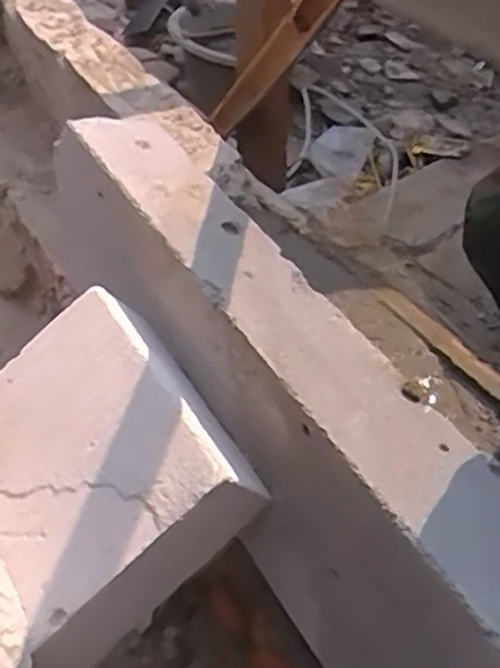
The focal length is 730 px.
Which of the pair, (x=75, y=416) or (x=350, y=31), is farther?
(x=350, y=31)

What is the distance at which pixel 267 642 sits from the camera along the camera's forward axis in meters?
0.572

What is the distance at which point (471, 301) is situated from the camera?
1.119 metres

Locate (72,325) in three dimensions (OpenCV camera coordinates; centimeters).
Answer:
(-13.2, -0.6, 54.7)

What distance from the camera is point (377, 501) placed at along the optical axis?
1.269 feet

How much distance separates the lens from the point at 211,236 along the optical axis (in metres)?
0.543

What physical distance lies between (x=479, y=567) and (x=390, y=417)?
0.099 metres

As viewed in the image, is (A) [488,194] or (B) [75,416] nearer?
(B) [75,416]

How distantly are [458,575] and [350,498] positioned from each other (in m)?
0.074

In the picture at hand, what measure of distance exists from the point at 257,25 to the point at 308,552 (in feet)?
1.734

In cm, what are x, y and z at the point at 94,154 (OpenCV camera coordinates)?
(-12.7, -14.6, 60.0)

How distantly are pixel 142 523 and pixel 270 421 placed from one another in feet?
0.330

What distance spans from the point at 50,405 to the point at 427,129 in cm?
117.3

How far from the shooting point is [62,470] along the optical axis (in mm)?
497

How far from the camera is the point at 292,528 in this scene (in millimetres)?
489

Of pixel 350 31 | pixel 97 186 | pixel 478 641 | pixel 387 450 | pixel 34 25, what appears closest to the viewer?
pixel 478 641

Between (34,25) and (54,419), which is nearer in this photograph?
(54,419)

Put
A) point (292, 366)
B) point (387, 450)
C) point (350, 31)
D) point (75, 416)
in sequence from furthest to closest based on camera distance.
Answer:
point (350, 31) > point (75, 416) > point (292, 366) > point (387, 450)

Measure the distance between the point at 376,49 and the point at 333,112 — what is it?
319 millimetres

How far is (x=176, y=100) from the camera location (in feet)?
2.474

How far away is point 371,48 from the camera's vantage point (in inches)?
67.77

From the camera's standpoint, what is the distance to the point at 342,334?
47.8 cm

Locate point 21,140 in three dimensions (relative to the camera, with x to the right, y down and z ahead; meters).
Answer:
(-0.305, -0.259, 0.988)
